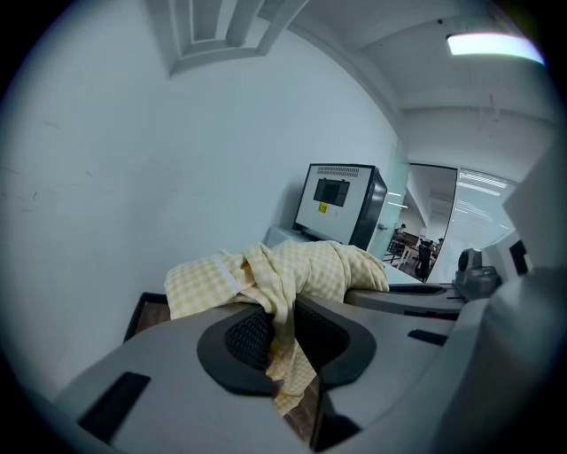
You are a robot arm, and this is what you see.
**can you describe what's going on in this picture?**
a robot gripper is working in a plain white room, with a piece of checkered fabric pinched in its jaws. behind it there's a boxy machine near the wall, and on the right you can see through a doorway into another room. the ceiling has a bright light on it.

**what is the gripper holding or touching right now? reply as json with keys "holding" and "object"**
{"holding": true, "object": "yellow and white checkered cloth"}

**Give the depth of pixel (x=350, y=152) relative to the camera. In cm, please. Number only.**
112.0

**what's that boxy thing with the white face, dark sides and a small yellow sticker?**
it looks like some kind of machine or electronic equipment, with a vent and a dark panel on it.

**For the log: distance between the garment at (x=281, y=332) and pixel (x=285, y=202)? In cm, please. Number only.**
94.0

